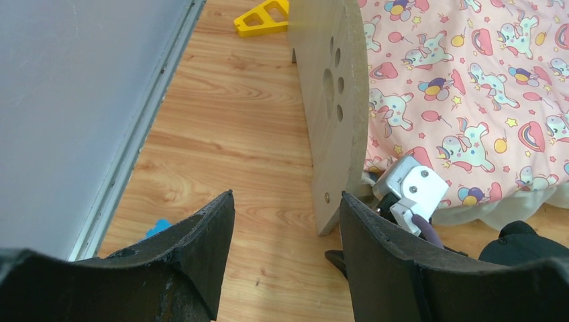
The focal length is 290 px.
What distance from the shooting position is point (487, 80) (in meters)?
0.325

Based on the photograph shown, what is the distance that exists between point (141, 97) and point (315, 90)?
358 mm

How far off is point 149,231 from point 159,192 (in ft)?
0.212

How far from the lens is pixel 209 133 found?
0.461m

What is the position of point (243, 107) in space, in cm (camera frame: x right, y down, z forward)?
(-7.8, -9.5, 48.6)

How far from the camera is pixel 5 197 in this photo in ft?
1.026

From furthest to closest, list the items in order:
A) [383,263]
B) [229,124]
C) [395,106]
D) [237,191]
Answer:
[229,124] > [237,191] > [395,106] > [383,263]

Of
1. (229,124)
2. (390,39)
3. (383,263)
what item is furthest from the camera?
(229,124)

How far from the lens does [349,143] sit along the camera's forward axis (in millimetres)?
232

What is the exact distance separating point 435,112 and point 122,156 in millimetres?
467

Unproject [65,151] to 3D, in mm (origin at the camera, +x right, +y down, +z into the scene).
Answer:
(-298, -17, 381)

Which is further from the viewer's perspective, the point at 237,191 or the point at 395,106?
the point at 237,191

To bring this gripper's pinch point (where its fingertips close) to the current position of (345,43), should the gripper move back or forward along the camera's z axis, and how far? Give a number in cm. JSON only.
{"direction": "forward", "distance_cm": 7.2}

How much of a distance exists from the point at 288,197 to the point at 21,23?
36.0 cm

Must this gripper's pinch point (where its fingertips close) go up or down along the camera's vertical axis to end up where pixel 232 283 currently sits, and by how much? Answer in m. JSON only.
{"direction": "down", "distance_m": 0.135}

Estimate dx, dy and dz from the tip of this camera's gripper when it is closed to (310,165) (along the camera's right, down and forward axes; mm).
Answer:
(33, -16, 296)

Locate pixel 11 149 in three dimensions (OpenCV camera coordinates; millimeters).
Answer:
(-301, -16, 310)

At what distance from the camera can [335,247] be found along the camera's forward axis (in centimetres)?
39.4

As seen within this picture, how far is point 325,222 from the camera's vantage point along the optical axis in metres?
0.349

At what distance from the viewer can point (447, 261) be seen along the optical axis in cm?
6.7

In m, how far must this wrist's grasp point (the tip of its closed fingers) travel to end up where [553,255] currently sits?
0.162

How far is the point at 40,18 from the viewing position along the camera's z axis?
31.8 centimetres

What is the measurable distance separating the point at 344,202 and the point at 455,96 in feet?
0.798

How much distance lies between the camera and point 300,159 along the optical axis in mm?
449

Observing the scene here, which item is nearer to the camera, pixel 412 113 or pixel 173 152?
pixel 412 113

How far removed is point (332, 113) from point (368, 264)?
0.204 metres
